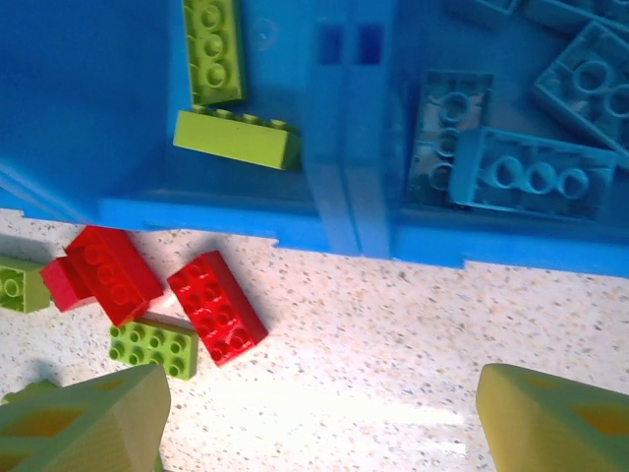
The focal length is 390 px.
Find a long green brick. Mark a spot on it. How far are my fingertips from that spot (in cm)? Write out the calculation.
Where the fingertips would meet: pixel (321, 382), depth ≈ 9.3 cm
Long green brick: pixel (221, 133), depth ≈ 19.9 cm
Forward = object depth - fingertip depth = 19.9 - 9.3 = 10.6 cm
Right of the fingertips ≈ -5.0 cm
Down from the fingertips ≈ -9.0 cm
Total distance = √(forward² + right² + down²) = √(10.6² + (-5.0)² + (-9.0)²) = 14.8 cm
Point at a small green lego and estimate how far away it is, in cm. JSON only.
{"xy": [210, 20], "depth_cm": 22.0}
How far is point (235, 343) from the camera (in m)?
0.227
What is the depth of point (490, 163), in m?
0.158
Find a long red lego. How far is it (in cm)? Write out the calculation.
Location: (226, 322)
Edges: (190, 263), (243, 351)
Size in the image = √((243 - 190)² + (351 - 263)²) = 103 px
Real size ≈ 6.1 cm
Depth = focal length · real size / size in the image = 390 · 6.1 / 103 = 23.1 cm
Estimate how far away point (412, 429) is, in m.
0.223
